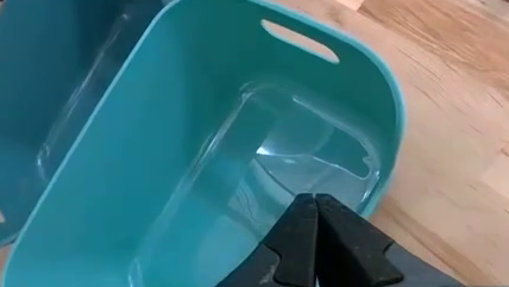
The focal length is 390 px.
To be level with the teal bin at (x=244, y=119), the gripper must still advance 14.9cm.
The side offset from the fingertips to the teal bin at (x=244, y=119) works out to 3.6cm left.
